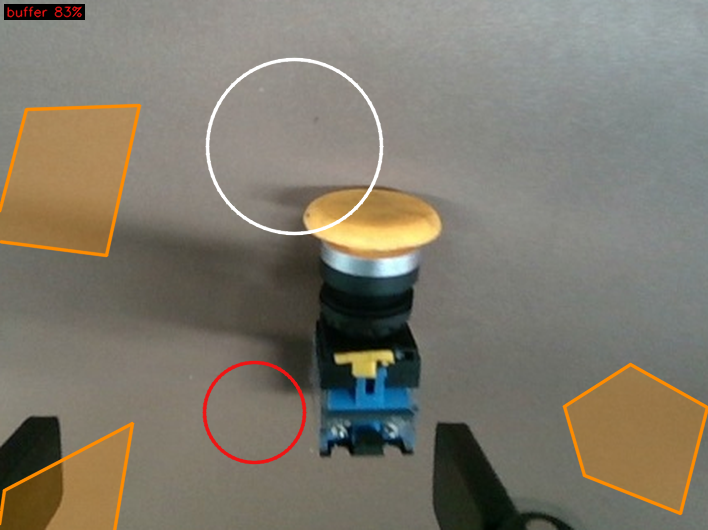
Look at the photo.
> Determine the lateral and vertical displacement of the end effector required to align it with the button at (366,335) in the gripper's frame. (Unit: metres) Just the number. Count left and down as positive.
-0.033, -0.026
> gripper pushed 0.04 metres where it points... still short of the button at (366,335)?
no
